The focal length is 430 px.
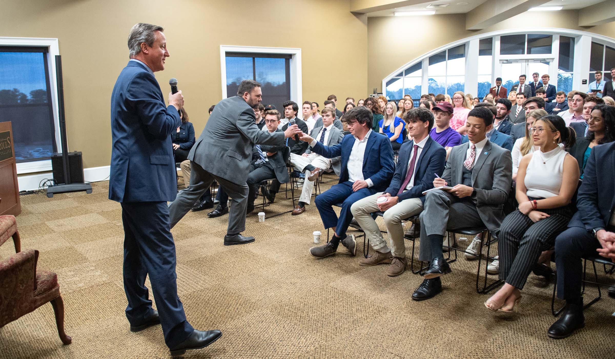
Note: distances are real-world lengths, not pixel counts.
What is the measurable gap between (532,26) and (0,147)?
13.7 metres

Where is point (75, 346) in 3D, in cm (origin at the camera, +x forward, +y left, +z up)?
(239, 128, -92)

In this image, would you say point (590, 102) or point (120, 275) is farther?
point (590, 102)

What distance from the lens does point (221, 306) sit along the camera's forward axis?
9.26 feet

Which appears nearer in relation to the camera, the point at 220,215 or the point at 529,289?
the point at 529,289

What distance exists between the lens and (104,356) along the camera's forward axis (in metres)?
2.27

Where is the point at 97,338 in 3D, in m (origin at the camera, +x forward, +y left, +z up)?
(2.46, 1.20, -0.90)

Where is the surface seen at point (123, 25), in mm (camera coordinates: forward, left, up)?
(7465, 3171, 2653)

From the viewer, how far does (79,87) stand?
717 centimetres

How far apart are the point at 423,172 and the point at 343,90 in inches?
285

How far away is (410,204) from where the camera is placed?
3150mm

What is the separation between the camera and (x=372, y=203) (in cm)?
333

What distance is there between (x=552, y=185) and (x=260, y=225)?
291 centimetres

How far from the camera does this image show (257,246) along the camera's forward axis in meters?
4.00

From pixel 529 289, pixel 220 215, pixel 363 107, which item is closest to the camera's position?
pixel 529 289

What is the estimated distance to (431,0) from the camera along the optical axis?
10047 mm

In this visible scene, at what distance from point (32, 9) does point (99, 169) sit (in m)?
2.69

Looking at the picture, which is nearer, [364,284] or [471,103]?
[364,284]

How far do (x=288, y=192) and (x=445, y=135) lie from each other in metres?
2.83

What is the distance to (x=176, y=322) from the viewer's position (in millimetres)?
2129

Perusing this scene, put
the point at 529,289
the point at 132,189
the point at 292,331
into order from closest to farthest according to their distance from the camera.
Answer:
the point at 132,189, the point at 292,331, the point at 529,289

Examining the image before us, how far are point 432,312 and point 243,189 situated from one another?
2.03 meters

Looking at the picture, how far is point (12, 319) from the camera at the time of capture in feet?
6.75
